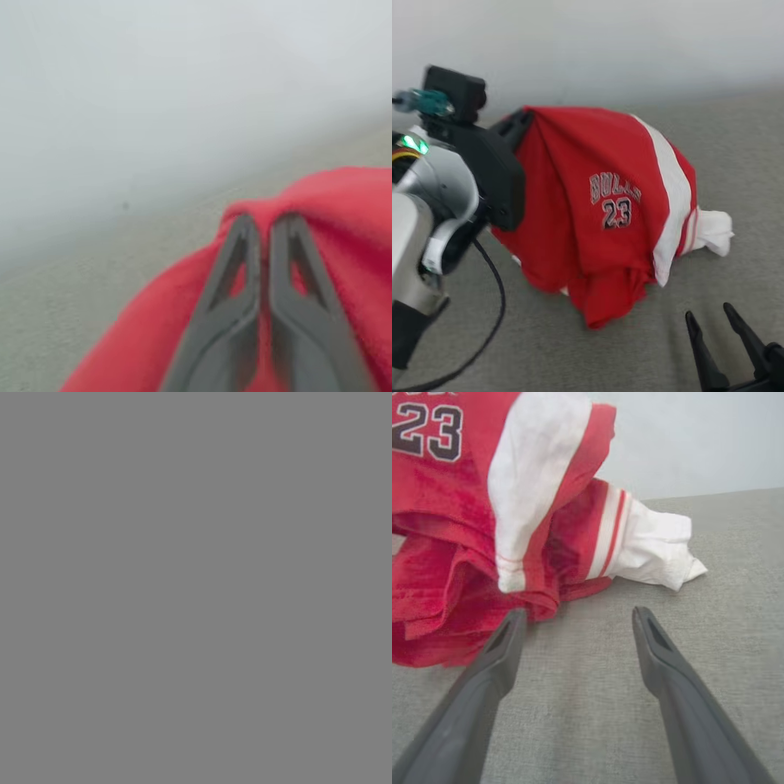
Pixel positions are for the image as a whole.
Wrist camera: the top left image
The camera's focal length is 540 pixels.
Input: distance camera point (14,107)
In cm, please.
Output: 47.9
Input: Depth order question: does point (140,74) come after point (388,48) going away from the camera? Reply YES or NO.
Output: NO
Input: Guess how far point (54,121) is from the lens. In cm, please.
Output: 50.6
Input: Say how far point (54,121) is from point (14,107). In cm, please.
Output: 3.8
